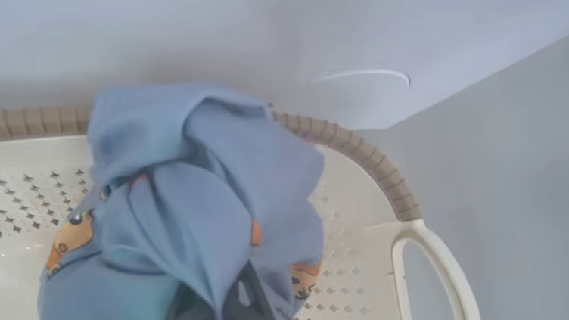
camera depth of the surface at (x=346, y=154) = 187 mm
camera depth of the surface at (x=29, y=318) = 208 mm
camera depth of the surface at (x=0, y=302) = 201 mm
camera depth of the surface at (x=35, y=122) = 133 mm
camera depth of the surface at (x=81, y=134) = 144 mm
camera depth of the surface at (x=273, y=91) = 219 mm
